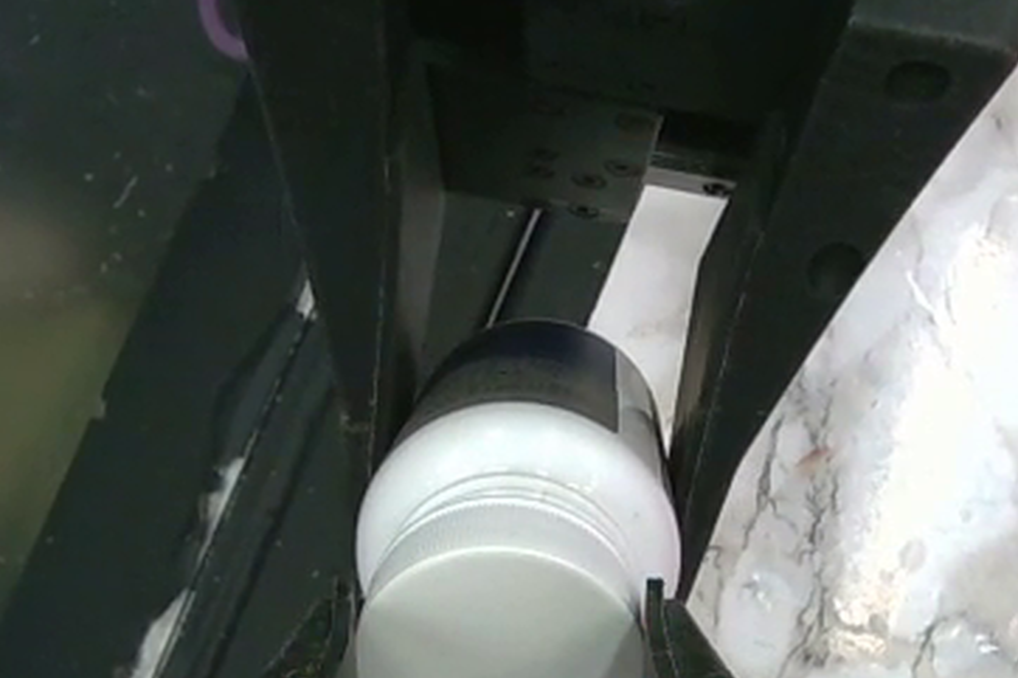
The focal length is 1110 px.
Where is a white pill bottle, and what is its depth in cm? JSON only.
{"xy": [516, 519], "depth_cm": 14.3}
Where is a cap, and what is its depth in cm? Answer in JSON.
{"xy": [499, 631], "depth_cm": 14.1}
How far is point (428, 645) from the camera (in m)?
0.141
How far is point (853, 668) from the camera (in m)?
0.369
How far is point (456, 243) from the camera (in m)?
0.411
